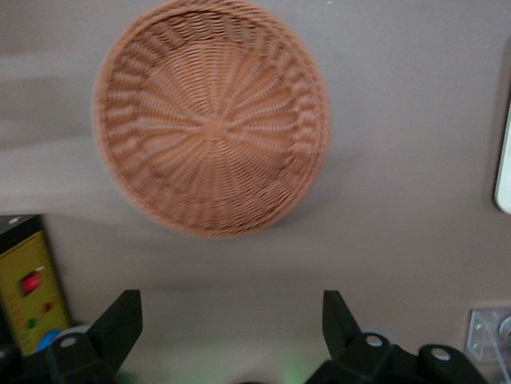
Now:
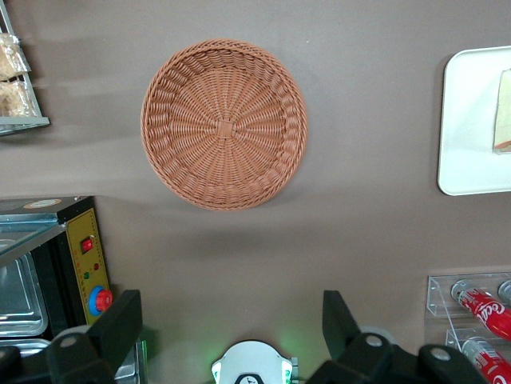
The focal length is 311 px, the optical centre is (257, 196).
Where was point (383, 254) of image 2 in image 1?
[417, 283]
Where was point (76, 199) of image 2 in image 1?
[13, 222]
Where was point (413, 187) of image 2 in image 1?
[462, 202]
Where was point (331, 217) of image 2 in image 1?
[353, 239]
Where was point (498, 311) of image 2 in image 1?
out of view
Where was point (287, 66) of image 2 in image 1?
[301, 36]
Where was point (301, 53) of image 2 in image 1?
[320, 19]
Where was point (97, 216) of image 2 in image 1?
[47, 240]
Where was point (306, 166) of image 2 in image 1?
[322, 176]
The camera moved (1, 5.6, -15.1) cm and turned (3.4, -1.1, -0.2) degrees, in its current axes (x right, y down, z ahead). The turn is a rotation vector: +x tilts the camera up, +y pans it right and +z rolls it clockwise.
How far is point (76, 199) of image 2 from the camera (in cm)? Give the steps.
In image 1: (13, 222)
Lens distortion: small
Corrected for the turn = (13, 222) rotated by (-3.4, 1.1, 0.2) degrees = (21, 239)
Parallax in x = 21 - 76 = -55 px
Pixels from centre = 21 - 257 = -236 px
Depth = (focal length * move right - pixels from centre * move ahead) / parallax = (311 * 1 - (-236) * (-15.1)) / (-55) = (311 - 3563.6) / (-55) = -3252.6 / (-55) = 59.1 cm
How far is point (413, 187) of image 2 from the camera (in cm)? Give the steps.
In image 1: (462, 202)
Lens distortion: small
Corrected for the turn = (462, 202) rotated by (-3.4, 1.1, 0.2) degrees = (471, 221)
Parallax in x = 471 - 413 = 58 px
Pixels from centre = 471 - 257 = 214 px
Depth = (focal length * move right - pixels from centre * move ahead) / parallax = (311 * 1 - 214 * (-15.1)) / 58 = (311 - (-3231.4)) / 58 = 3542.4 / 58 = 61.1 cm
